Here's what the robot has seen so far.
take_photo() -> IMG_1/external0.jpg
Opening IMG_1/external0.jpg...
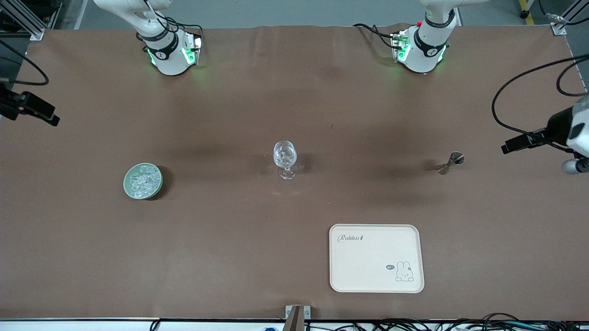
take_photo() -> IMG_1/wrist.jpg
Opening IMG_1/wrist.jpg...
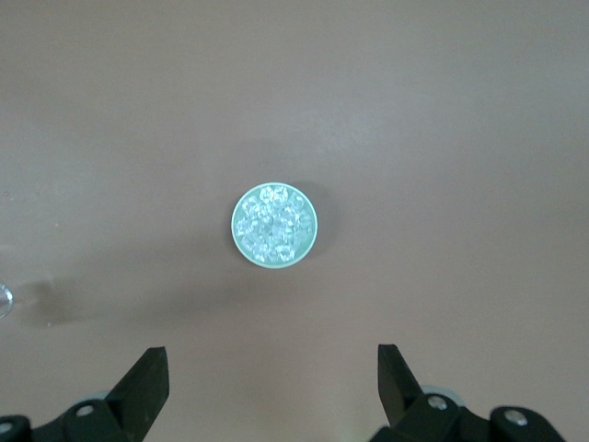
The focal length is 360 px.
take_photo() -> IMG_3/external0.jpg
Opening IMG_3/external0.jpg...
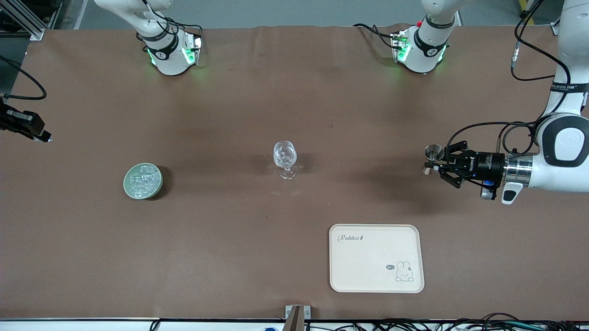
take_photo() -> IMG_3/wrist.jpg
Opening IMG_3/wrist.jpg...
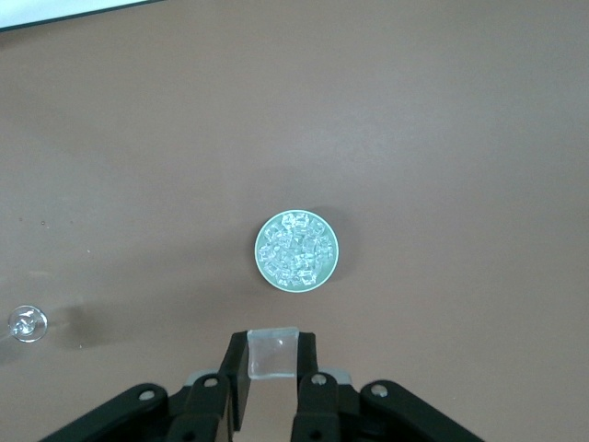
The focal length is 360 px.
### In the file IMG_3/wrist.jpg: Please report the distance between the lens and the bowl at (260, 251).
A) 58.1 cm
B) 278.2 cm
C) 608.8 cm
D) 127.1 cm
A

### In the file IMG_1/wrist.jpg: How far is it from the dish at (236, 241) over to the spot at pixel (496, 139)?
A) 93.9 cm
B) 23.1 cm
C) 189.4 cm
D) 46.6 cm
D

